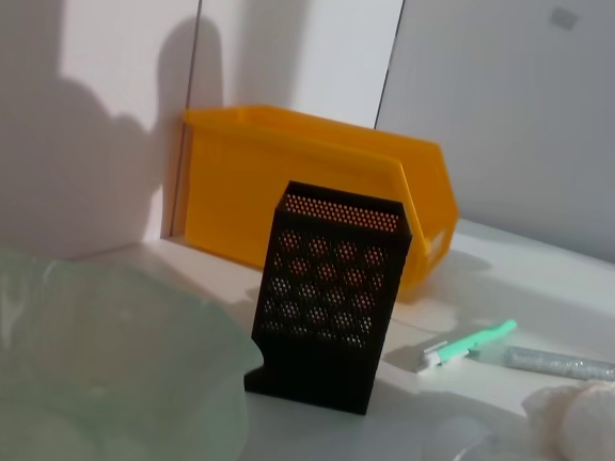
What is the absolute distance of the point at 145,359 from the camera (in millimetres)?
336

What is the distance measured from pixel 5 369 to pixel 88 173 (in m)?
0.18

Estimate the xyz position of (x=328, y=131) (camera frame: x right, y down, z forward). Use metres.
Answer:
(0.020, -0.093, 0.615)

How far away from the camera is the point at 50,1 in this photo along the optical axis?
0.41 m

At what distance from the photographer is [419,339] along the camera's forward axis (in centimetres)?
47.3

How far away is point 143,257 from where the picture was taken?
20.59 inches

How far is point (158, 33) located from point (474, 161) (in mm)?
497

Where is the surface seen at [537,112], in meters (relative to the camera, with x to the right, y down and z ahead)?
(0.282, -0.145, 0.817)

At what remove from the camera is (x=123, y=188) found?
1.687 feet

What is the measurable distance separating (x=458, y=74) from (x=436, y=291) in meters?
0.38

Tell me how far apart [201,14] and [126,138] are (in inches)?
4.74

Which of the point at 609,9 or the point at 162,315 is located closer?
the point at 162,315

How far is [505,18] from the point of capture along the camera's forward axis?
815 mm

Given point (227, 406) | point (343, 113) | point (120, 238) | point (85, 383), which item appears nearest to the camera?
point (227, 406)

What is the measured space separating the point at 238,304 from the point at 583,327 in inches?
11.72

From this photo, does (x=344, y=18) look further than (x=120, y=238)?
Yes

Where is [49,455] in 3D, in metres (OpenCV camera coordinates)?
(-0.113, 0.099, 0.284)

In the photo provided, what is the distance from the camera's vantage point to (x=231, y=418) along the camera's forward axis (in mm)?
273

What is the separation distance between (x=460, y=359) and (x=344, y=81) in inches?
17.27

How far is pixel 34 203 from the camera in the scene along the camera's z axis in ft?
1.46

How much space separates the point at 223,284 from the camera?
1.651 feet

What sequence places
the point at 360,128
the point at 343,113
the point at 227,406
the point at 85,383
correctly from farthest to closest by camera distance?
the point at 343,113 → the point at 360,128 → the point at 85,383 → the point at 227,406

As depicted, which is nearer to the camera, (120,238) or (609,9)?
(120,238)
